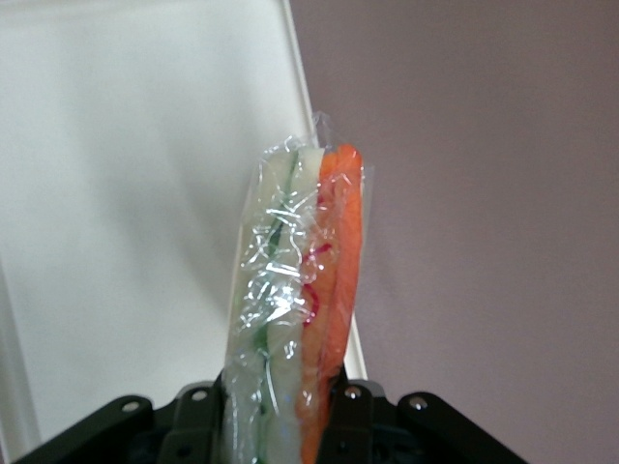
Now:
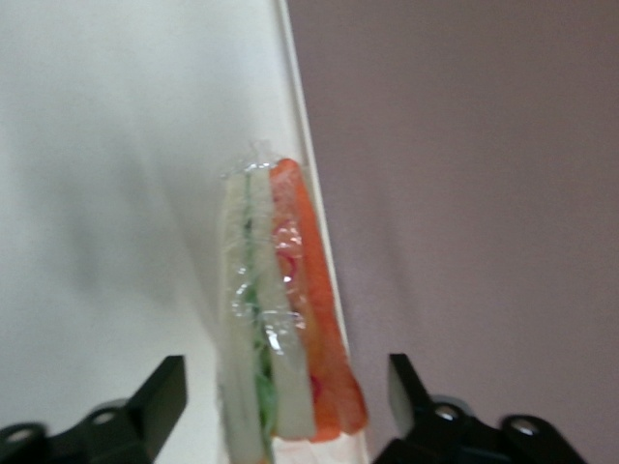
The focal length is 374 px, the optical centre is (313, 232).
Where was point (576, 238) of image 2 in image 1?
[543, 220]
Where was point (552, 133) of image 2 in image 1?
[519, 135]
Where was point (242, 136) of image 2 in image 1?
[268, 149]
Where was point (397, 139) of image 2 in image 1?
[388, 146]
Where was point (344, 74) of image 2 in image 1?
[345, 98]
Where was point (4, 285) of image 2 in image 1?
[104, 262]
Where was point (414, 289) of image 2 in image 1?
[405, 263]
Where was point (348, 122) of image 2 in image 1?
[349, 134]
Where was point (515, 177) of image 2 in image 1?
[488, 172]
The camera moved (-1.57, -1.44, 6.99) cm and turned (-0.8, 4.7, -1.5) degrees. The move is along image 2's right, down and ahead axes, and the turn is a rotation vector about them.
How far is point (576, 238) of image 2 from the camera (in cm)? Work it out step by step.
Match in image 1: (543, 220)
Lens distortion: small
Without the rotation = (543, 220) rotated by (0.8, -4.7, 1.5) degrees = (503, 221)
Disparity in x = 503 - 576 = -73 px
Pixels from centre = 503 - 313 = 190 px
Depth = (focal length × move right - pixels from centre × move ahead) / disparity = (374 × (-1.57) - 190 × 6.99) / (-73) = (-587.18 - 1328.1) / (-73) = -1915.28 / (-73) = 26.2 cm
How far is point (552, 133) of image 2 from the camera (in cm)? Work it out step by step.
Match in image 1: (519, 135)
Lens distortion: small
Without the rotation = (519, 135) rotated by (0.8, -4.7, 1.5) degrees = (484, 138)
Disparity in x = 484 - 552 = -68 px
Pixels from centre = 484 - 313 = 171 px
Depth = (focal length × move right - pixels from centre × move ahead) / disparity = (374 × (-1.57) - 171 × 6.99) / (-68) = (-587.18 - 1195.29) / (-68) = -1782.47 / (-68) = 26.2 cm
